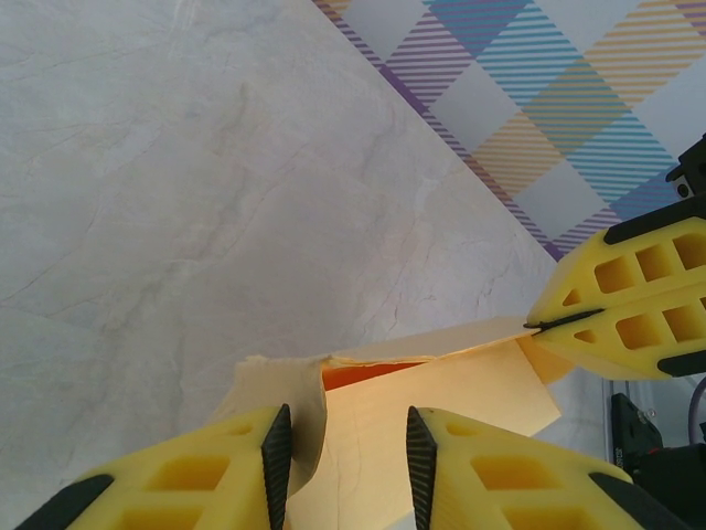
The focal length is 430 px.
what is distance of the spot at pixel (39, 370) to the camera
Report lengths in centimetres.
Approximately 17.4 centimeters.
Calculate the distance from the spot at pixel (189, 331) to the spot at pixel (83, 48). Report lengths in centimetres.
Approximately 20.3 centimeters.
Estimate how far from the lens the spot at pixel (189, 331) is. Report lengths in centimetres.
Approximately 22.1 centimeters.
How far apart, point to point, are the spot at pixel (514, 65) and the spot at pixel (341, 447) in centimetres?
Approximately 56.5 centimeters.
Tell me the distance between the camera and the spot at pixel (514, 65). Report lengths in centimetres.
Approximately 54.3 centimeters.
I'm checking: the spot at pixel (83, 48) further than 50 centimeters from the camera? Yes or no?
No.
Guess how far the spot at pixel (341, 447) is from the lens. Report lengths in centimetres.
Approximately 11.6 centimeters.
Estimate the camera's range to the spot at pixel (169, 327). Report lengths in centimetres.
Approximately 21.5 centimeters.
